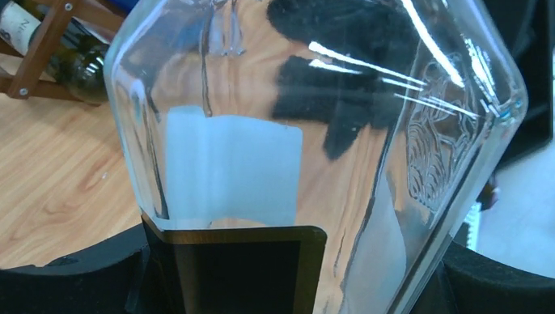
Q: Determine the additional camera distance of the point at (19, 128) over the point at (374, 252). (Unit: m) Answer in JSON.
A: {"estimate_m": 0.384}
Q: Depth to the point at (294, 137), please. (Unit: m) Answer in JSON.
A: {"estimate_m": 0.058}
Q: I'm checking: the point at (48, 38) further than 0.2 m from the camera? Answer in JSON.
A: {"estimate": true}
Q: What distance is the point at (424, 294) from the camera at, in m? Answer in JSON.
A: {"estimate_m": 0.082}
